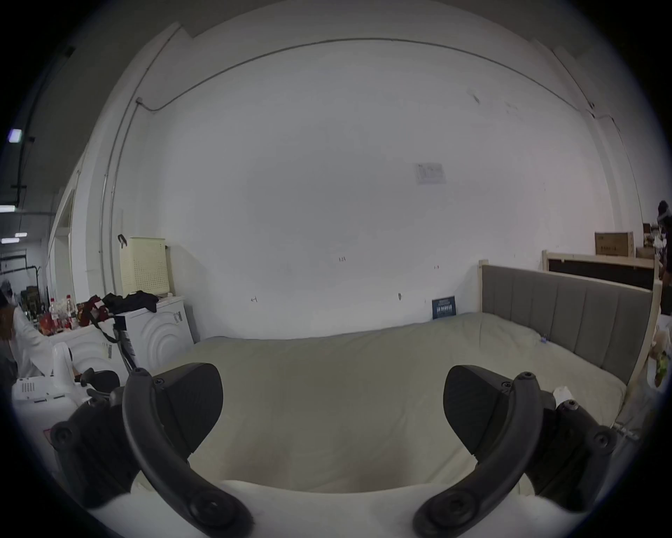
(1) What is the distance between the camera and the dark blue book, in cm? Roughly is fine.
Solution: 121 centimeters
